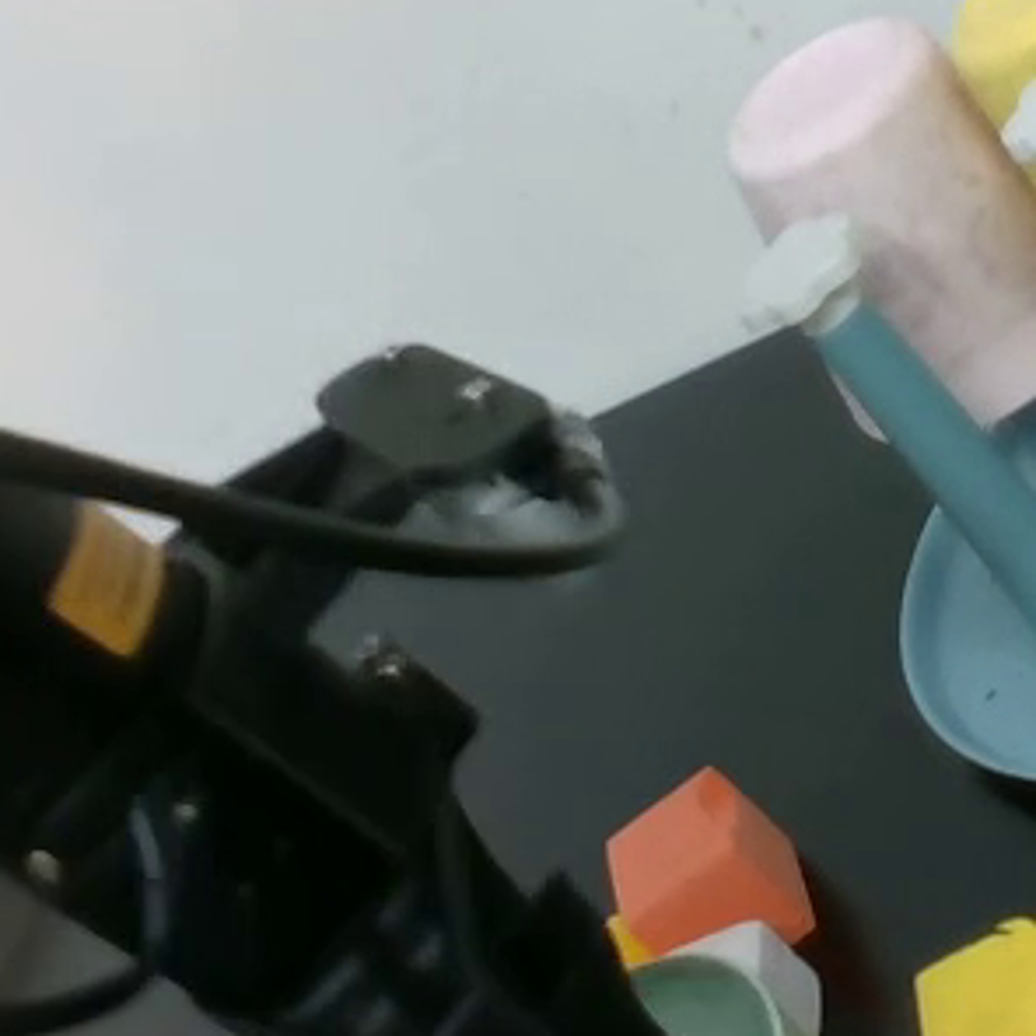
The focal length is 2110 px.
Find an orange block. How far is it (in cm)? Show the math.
Pixel: (712, 862)
Opposite edges: (611, 873), (791, 850)
Span in pixels = √((791 − 611)² + (873 − 850)²) = 181 px
Actual span ≈ 4.5 cm
Distance from the camera = focal length × actual span ÷ span in pixels = 2110 × 4.5 ÷ 181 = 52.5 cm
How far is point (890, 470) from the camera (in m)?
0.630
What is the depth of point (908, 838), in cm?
51.3
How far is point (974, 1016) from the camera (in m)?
0.404
